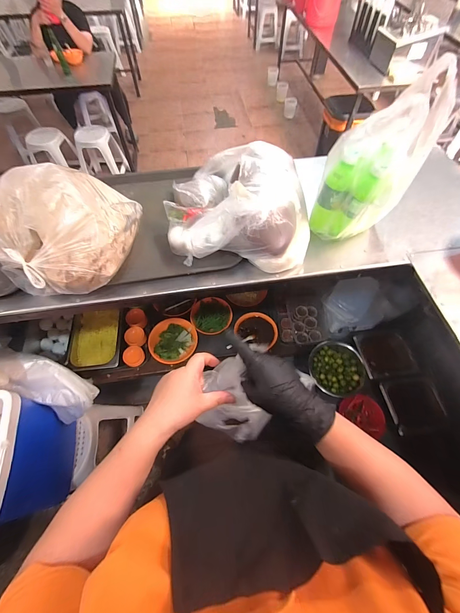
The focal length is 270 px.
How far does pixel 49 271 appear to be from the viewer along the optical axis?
1.532 feet

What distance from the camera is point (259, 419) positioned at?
19.34 inches

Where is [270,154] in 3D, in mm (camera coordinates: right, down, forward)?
(86, -321, 569)

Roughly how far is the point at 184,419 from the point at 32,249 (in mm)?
389

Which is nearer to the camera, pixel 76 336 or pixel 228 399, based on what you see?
pixel 228 399

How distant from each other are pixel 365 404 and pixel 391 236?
0.58m

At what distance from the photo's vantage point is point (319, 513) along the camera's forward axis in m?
0.26

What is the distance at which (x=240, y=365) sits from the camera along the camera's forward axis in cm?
42.0

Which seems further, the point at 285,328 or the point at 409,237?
the point at 285,328

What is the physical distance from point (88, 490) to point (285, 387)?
0.28m

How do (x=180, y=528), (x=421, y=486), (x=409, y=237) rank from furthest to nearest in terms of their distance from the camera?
(x=409, y=237)
(x=421, y=486)
(x=180, y=528)

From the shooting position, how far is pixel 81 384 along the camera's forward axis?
758 millimetres

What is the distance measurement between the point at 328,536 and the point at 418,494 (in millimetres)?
159

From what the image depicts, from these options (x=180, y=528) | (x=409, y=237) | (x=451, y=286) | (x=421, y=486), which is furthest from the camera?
(x=409, y=237)

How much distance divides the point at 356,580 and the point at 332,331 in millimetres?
782

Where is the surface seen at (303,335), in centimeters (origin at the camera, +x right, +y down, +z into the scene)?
(26.0, 10.2, 95.0)

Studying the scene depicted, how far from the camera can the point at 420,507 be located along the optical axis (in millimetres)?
307

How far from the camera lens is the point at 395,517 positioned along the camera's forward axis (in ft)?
1.01

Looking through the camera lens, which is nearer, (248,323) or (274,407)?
(274,407)

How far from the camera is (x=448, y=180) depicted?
2.405 ft

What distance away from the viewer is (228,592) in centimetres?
20.7

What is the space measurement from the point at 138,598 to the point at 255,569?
0.09 meters

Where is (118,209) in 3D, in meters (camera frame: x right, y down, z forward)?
(-0.217, -0.188, 0.524)
